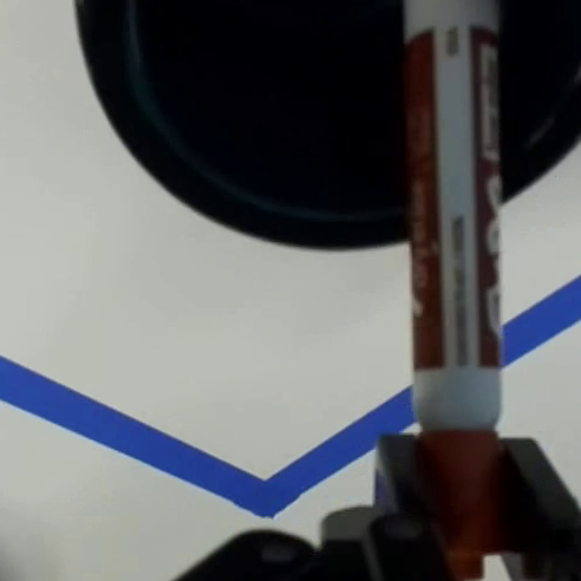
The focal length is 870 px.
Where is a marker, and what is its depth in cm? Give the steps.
Pixel: (450, 462)
Edges: (412, 273), (497, 272)
Apparent span = √((497 - 412)² + (273 - 272)²) = 85 px
Actual span ≈ 1.5 cm
Distance from the camera = focal length · actual span / apparent span = 870 · 1.5 / 85 = 15.4 cm
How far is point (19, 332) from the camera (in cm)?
33.2
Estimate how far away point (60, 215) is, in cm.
29.1
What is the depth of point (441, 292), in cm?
15.7
